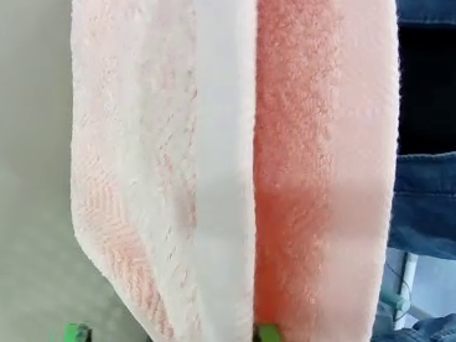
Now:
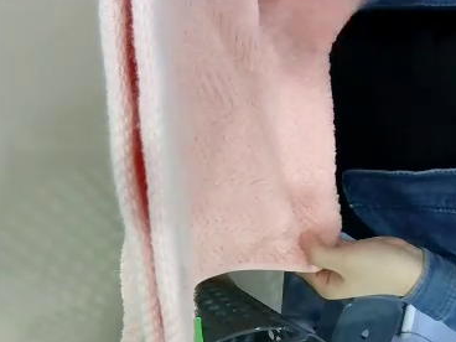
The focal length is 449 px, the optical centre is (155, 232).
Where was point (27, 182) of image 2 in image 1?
[47, 189]
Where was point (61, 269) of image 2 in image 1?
[79, 280]
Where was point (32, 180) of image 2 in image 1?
[52, 186]
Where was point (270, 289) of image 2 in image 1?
hidden
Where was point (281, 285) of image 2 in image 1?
hidden
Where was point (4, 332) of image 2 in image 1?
out of view
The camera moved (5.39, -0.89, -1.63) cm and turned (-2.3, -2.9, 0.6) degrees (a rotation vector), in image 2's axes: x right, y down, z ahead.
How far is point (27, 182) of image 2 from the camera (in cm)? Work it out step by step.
Same point in image 1: (47, 189)
Lens distortion: small
Without the rotation = (47, 189) rotated by (2.3, 2.9, -0.6) degrees = (70, 172)
Shift in x = 70 − 27 = 43 px
Pixels from centre = 70 − 155 = -85 px
Depth = (focal length × move right − pixels from centre × move ahead) ÷ shift = (449 × 5.39 − (-85) × (-1.63)) ÷ 43 = (2420.11 − 138.55) ÷ 43 = 2281.56 ÷ 43 = 53.1 cm
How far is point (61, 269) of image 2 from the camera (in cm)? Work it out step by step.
Same point in image 1: (79, 280)
Lens distortion: small
Without the rotation = (79, 280) rotated by (2.3, 2.9, -0.6) degrees = (103, 262)
Shift in x = 103 − 61 = 42 px
Pixels from centre = 103 − 155 = -52 px
Depth = (focal length × move right − pixels from centre × move ahead) ÷ shift = (449 × 5.39 − (-52) × (-1.63)) ÷ 42 = (2420.11 − 84.76) ÷ 42 = 2335.35 ÷ 42 = 55.6 cm
